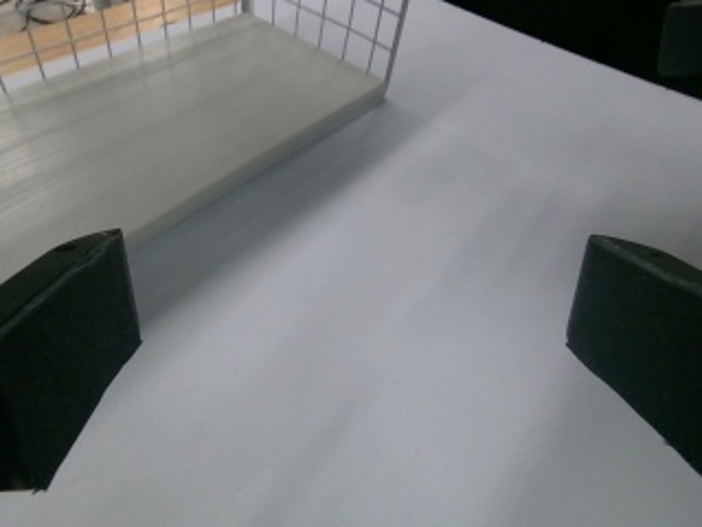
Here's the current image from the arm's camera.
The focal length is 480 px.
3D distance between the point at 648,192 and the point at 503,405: 22.2 centimetres
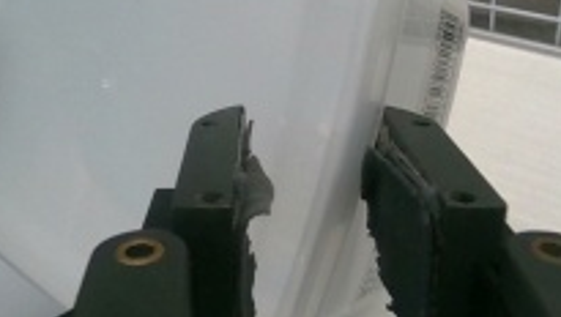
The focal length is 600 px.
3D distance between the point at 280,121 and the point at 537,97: 14.1 centimetres
